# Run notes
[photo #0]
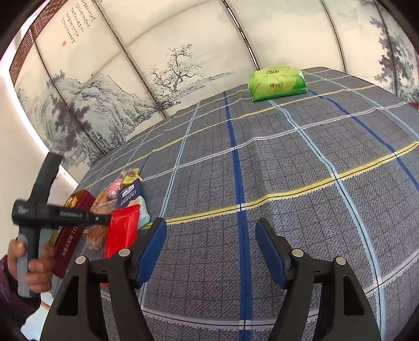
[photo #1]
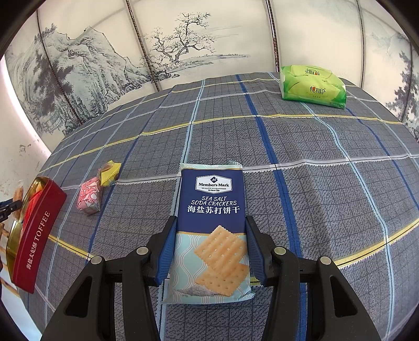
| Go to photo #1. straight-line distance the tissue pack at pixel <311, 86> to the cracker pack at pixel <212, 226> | 28.5 cm |
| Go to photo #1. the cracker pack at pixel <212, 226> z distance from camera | 11.1 cm |
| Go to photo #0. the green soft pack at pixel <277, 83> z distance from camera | 28.4 cm |
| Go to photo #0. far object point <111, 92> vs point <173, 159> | point <111, 92> |
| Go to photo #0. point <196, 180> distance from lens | 22.1 cm |
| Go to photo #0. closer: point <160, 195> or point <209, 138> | point <160, 195> |
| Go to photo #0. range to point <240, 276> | 10.8 cm |
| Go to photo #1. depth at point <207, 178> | 13.5 cm |
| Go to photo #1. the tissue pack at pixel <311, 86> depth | 21.1 cm |
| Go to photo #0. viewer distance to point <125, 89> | 63.3 cm |
